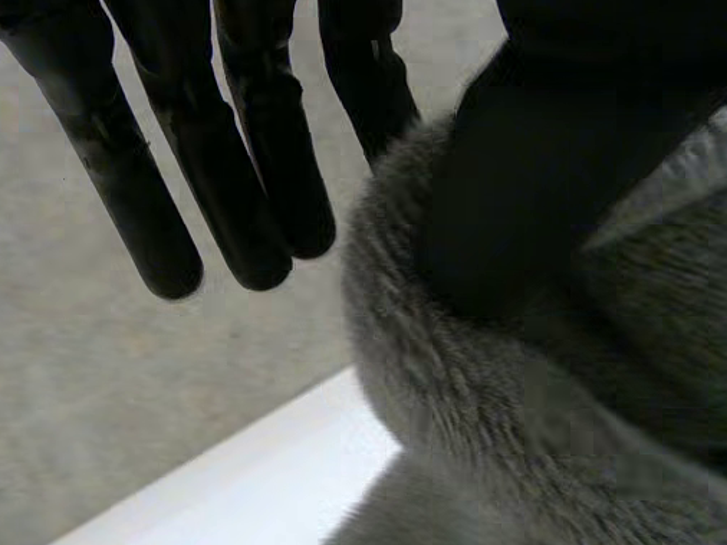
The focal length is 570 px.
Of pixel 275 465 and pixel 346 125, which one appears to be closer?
pixel 275 465

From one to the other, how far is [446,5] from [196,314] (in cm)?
48.6

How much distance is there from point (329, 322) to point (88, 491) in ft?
1.088

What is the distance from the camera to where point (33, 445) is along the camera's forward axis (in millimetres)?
595

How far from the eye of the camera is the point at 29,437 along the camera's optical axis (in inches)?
23.40

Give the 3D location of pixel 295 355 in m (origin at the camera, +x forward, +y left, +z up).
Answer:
(0.663, 0.081, -0.099)

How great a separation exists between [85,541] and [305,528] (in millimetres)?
318

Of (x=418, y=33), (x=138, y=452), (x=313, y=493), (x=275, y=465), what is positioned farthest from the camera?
(x=418, y=33)

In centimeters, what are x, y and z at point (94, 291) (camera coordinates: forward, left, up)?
(61.4, 30.0, -2.1)

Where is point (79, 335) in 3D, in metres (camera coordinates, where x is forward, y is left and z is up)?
(0.609, 0.315, -0.070)

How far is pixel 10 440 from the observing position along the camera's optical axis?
23.23 inches

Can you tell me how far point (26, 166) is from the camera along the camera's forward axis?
60.0 centimetres

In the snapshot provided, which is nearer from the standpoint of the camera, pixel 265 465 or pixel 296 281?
pixel 265 465

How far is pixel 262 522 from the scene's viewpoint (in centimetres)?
40.2

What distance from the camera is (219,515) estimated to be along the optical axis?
1.472 ft

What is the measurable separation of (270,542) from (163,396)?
31.2 cm

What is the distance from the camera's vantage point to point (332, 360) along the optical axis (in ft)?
2.208

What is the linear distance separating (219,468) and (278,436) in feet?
0.226

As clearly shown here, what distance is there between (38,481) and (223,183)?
0.618 m

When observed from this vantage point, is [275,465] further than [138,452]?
No

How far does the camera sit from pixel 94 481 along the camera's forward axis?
60.8 centimetres

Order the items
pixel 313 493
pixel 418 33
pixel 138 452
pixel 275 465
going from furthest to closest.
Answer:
pixel 418 33 → pixel 138 452 → pixel 275 465 → pixel 313 493

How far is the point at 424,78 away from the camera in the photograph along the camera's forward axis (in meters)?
0.707
